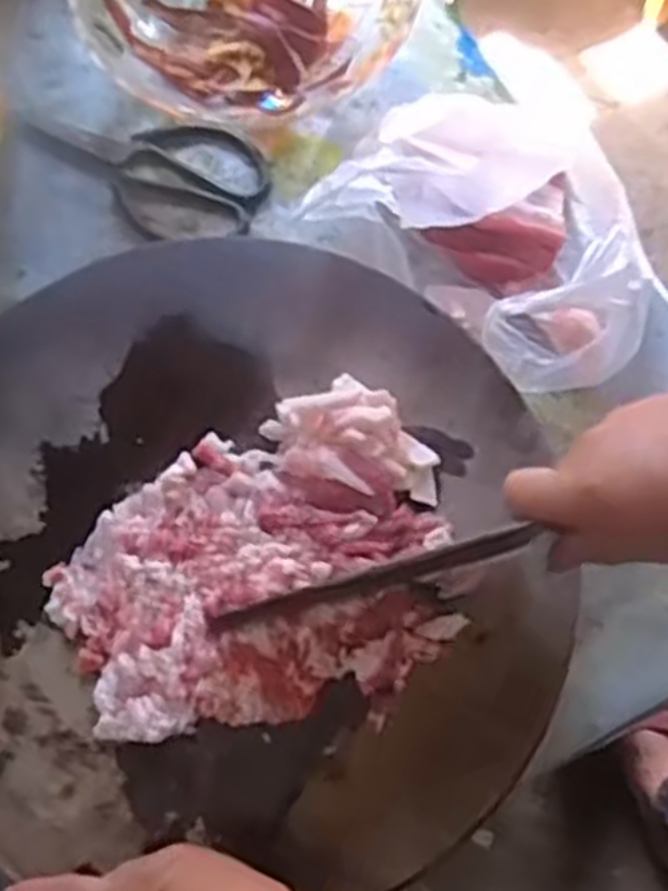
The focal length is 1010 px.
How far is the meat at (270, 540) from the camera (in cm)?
52.8
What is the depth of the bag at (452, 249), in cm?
59.0
